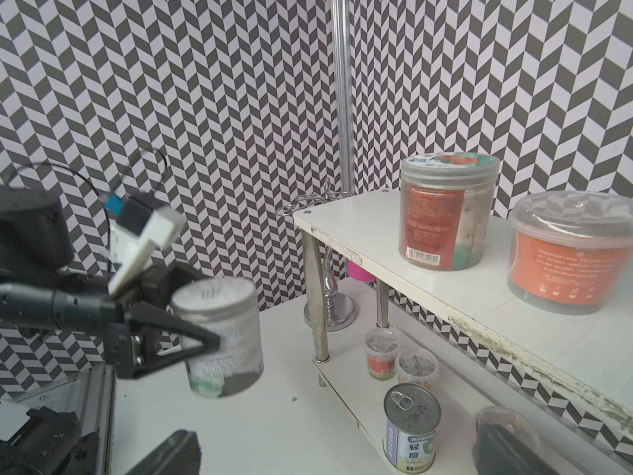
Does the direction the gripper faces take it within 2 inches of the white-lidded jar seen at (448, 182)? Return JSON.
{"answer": false}
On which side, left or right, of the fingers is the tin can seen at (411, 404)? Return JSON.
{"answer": "right"}
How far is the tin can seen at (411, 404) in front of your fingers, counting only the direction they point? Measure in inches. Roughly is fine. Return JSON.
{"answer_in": 8}
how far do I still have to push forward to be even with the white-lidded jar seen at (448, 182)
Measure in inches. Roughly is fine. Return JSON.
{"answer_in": 7}
